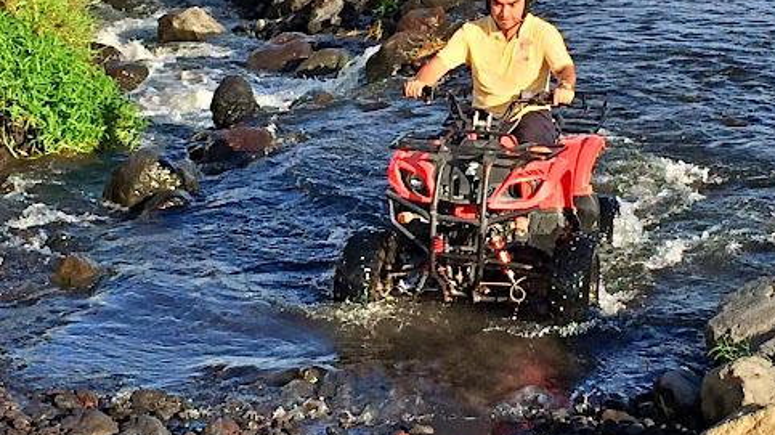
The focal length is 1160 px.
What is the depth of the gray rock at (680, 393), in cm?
673.0
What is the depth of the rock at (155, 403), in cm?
663.7
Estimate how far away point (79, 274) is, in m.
8.555
